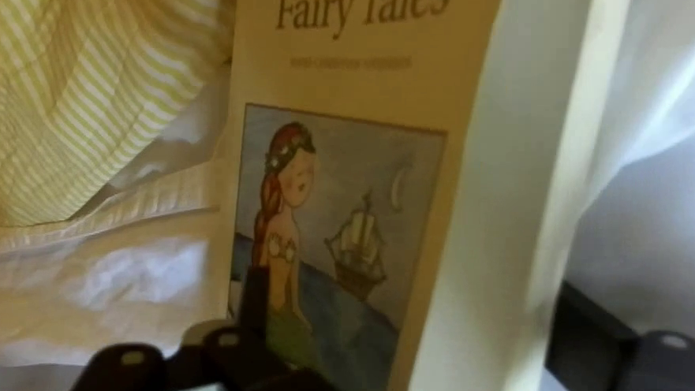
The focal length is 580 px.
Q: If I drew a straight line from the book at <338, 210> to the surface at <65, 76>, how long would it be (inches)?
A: 7.3 in.
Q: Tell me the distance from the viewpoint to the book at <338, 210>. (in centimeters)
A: 16.4 cm.
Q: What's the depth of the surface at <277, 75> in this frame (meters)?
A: 0.185 m.
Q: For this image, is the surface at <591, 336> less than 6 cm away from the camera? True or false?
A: False.
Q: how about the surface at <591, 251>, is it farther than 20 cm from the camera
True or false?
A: False.
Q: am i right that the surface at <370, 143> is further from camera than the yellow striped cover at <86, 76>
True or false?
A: False.
